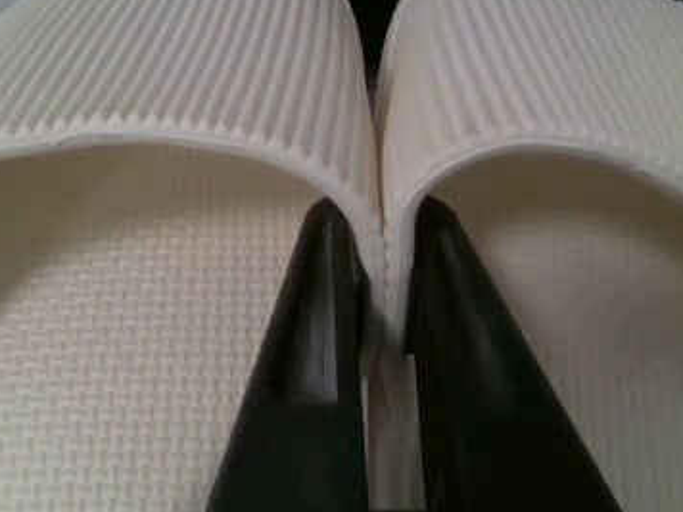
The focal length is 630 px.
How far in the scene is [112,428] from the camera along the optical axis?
0.406 ft

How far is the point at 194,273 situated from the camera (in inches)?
5.55

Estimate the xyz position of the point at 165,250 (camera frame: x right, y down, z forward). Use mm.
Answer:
(-40, -1, 143)

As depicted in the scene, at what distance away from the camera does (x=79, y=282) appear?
140 mm

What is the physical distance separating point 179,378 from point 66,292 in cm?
3.5

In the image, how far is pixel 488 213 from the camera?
0.413 ft

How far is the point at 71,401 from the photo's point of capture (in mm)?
129

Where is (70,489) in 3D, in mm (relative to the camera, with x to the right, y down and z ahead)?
(-50, 43, 116)

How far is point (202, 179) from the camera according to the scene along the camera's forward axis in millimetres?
142

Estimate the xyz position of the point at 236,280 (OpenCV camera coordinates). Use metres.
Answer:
(-0.023, 0.005, 0.137)

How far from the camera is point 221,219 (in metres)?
0.143

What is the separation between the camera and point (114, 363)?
133 mm

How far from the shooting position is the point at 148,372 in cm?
13.0
